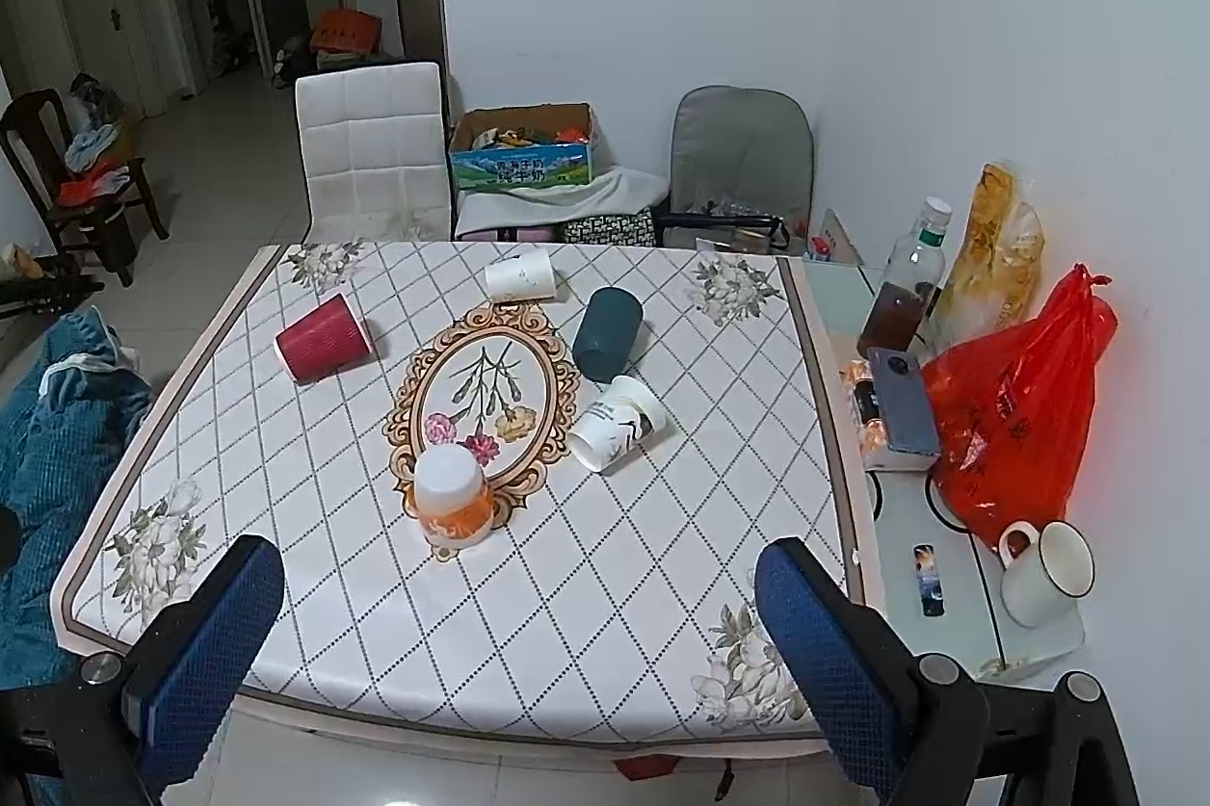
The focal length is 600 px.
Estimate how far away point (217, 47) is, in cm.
403.7
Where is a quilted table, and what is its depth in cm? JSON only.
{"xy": [618, 615], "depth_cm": 50.6}
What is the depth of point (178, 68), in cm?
375.5
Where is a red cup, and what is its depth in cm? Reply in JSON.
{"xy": [323, 336], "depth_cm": 69.5}
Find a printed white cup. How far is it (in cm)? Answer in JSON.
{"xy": [615, 422], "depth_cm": 59.4}
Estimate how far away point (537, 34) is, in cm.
133.3
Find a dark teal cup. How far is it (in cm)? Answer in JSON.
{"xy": [607, 321], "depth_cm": 70.0}
